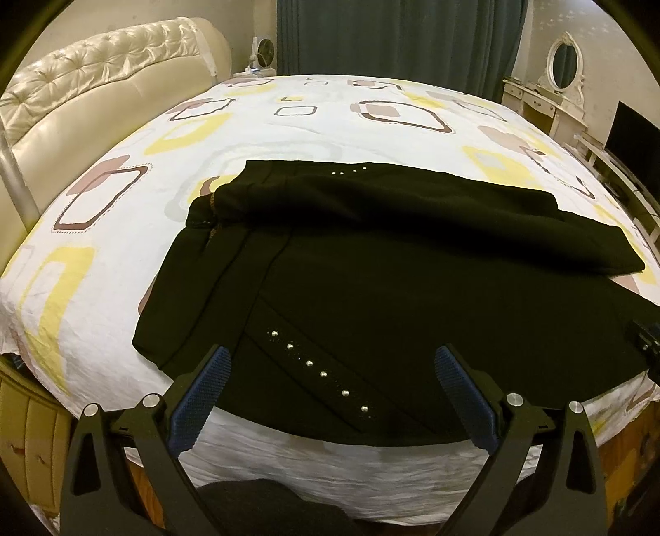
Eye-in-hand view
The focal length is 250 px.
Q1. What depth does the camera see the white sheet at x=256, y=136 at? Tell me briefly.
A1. I'd estimate 0.439 metres.

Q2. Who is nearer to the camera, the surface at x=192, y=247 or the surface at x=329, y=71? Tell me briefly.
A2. I'd say the surface at x=192, y=247.

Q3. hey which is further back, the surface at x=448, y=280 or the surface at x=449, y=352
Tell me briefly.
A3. the surface at x=448, y=280

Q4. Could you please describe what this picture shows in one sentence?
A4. A dark garment with small shiny studs lies partly folded on a bed with a patterned cover, with two gripper jaws in the foreground and bedroom furniture behind.

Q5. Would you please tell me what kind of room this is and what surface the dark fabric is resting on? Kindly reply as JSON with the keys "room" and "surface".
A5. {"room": "bedroom", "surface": "bed with a patterned cover"}

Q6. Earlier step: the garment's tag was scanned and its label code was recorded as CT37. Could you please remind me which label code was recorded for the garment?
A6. CT37

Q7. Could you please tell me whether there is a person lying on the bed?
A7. No, there isn't.

